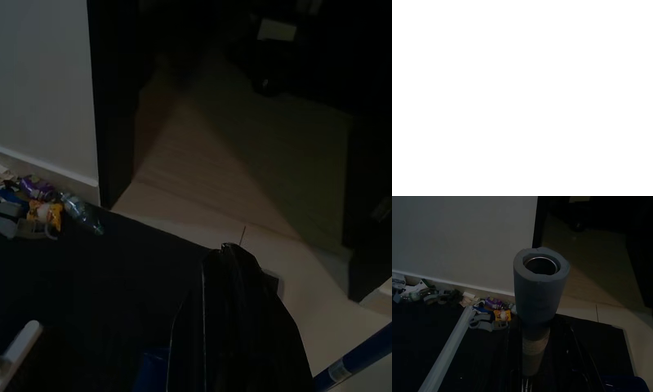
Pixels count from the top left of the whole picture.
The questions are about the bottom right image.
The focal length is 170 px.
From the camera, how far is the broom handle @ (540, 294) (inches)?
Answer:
around 3.0 in
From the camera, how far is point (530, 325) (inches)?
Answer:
around 3.8 in
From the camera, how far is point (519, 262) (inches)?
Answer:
around 3.1 in
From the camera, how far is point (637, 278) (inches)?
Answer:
around 33.1 in
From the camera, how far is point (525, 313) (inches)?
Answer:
around 3.5 in
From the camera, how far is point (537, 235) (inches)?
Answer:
around 16.9 in
